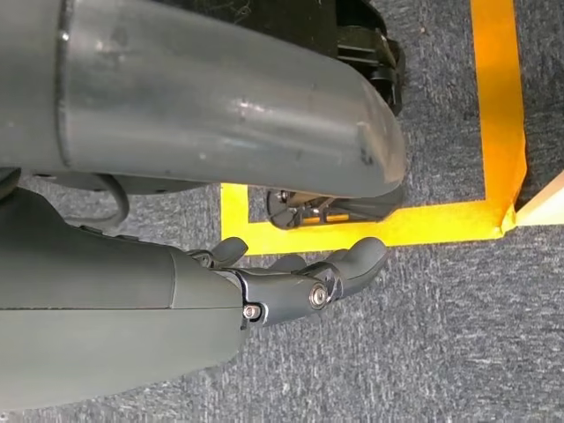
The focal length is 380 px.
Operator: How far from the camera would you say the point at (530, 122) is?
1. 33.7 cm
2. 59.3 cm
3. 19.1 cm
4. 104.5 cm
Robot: 2.
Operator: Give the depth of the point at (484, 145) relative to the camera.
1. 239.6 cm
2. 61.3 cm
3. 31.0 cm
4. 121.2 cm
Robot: 2.
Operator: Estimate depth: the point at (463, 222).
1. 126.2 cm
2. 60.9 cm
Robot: 2.
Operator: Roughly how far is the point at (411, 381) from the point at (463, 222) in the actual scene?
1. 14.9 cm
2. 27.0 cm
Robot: 2.
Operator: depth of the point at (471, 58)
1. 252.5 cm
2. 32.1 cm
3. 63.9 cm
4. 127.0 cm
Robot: 3.
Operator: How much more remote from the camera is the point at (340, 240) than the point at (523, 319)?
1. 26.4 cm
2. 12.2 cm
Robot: 2.
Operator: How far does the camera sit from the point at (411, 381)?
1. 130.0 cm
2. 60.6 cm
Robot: 2.
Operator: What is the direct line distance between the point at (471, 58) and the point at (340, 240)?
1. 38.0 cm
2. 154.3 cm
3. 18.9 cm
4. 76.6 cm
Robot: 1.
